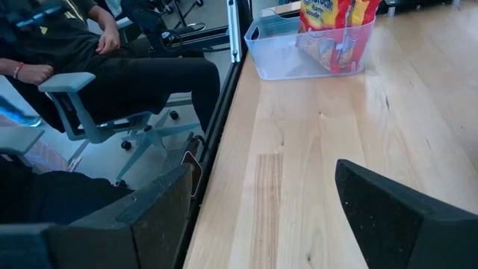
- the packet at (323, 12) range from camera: 373 millimeters
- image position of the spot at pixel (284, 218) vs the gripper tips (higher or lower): lower
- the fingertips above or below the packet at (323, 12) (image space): below
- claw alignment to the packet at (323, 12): 122 millimeters right, 104 millimeters up
